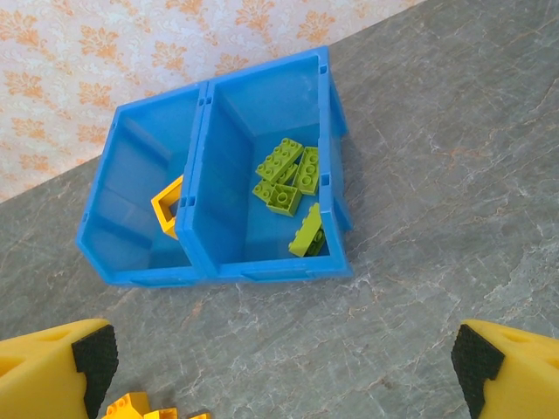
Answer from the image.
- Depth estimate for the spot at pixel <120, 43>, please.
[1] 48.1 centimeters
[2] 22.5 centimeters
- 1
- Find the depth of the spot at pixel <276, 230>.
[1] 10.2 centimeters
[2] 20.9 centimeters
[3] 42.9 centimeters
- 3
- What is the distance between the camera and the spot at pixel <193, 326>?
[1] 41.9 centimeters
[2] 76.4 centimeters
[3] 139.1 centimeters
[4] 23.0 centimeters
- 1
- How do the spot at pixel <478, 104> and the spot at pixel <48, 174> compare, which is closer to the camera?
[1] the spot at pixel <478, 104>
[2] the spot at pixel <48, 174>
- 1
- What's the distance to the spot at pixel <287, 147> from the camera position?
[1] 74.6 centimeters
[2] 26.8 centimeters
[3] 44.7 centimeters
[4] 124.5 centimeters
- 3
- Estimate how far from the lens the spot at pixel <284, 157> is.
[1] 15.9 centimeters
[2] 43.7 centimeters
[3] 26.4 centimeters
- 2
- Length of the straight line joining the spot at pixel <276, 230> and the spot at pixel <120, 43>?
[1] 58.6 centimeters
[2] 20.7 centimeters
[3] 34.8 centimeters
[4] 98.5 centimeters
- 3
